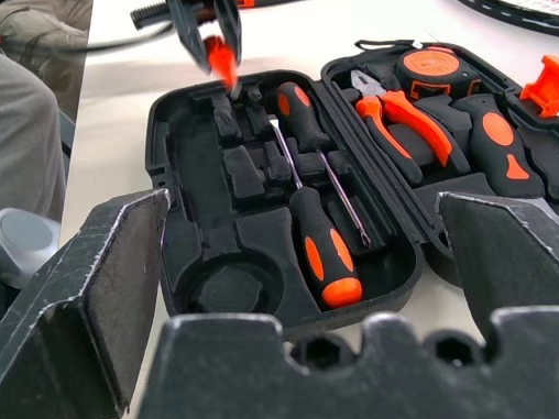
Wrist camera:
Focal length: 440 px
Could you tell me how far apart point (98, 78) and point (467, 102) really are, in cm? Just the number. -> 36.0
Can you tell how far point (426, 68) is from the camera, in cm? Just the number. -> 35.9
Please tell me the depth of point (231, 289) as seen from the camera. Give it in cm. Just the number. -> 24.0
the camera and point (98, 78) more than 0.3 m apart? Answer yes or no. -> Yes
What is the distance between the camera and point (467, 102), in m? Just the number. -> 0.331
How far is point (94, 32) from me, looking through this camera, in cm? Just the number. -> 54.0
